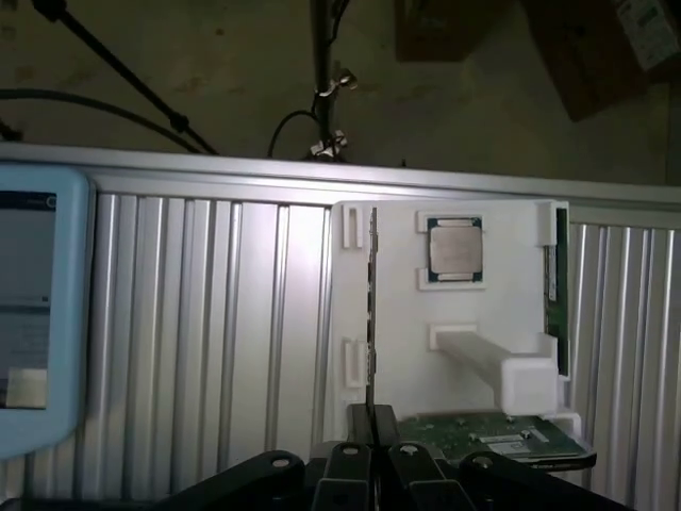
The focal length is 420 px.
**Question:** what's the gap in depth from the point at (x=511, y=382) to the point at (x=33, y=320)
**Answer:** 106 millimeters.

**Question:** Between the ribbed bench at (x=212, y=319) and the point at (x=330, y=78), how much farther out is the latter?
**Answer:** 177 millimeters.

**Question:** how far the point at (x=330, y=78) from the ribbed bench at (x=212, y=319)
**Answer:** 346 millimeters.

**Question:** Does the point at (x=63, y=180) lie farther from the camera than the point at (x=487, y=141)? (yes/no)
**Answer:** No.

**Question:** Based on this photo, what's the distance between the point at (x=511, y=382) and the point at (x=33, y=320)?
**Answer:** 337 millimeters.

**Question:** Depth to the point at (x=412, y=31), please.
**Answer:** 1063 millimeters.

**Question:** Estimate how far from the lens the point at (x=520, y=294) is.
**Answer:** 355 millimeters.

